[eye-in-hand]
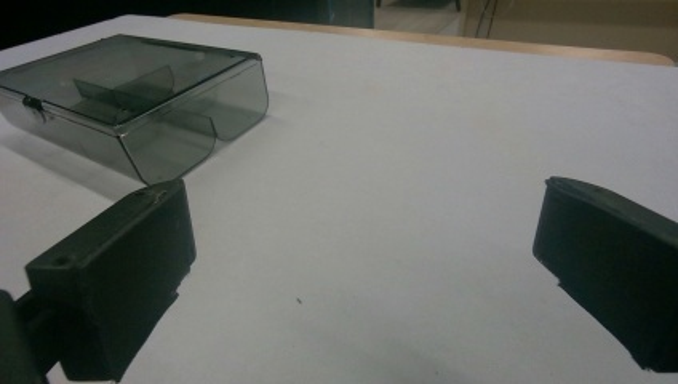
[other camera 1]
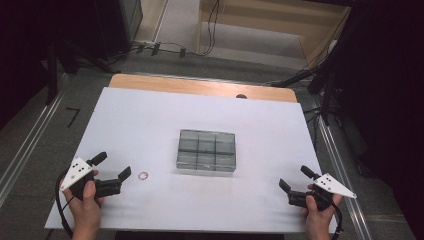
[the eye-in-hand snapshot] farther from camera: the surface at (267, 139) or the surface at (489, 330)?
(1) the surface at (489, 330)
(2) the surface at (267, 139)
(2)
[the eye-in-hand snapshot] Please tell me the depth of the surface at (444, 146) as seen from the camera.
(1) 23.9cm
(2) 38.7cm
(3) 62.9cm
(1)
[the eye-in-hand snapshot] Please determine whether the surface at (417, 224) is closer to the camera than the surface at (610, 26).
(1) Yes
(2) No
(1)
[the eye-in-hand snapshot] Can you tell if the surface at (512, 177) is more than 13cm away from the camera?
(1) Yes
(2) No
(1)
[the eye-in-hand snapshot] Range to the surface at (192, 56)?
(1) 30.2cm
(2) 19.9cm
(1)
